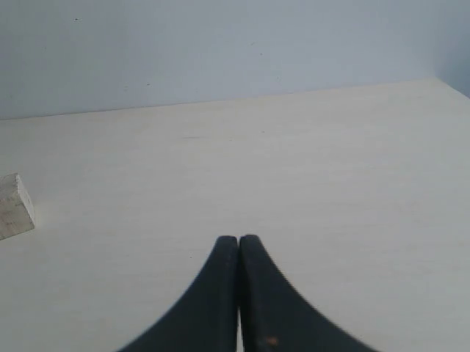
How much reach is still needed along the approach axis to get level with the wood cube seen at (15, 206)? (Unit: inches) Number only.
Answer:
10.1
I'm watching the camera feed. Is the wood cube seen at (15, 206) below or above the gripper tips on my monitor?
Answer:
above
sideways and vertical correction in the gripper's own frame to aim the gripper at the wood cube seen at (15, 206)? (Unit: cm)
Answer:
left by 23.6 and down by 11.1
